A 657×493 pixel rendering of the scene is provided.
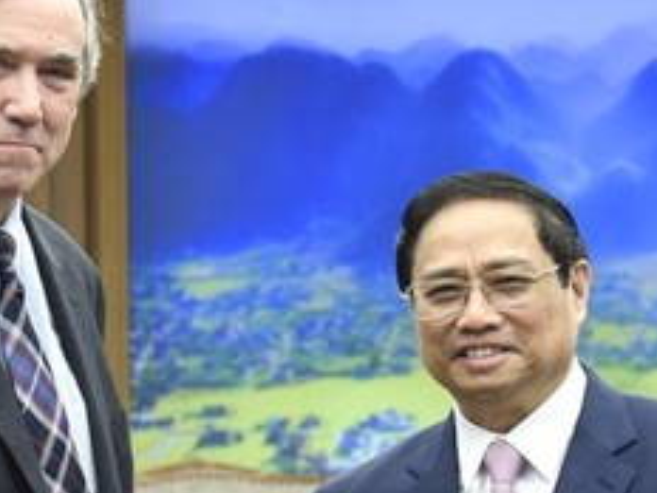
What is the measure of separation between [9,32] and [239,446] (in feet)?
24.7

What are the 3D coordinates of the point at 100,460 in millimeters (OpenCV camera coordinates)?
(-245, 229, 3609)

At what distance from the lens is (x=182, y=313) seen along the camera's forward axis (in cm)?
1093

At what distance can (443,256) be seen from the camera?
353 cm

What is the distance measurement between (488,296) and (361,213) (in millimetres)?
7401

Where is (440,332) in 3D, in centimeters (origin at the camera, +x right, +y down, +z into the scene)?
(12, 9, 354)

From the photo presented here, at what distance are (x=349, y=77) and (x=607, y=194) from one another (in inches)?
35.9

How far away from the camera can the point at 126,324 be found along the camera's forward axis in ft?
35.8

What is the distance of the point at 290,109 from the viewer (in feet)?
35.8

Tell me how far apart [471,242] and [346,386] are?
7.38 metres

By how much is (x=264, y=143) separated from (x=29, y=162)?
741 cm

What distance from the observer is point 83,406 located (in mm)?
3623

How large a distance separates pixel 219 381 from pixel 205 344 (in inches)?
5.0

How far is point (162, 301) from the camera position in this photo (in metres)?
10.9

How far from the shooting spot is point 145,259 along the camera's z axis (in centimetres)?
1095

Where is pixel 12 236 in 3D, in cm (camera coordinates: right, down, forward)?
(-34, -1, 361)

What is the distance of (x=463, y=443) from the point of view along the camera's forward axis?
363 cm

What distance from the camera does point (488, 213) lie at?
354 cm
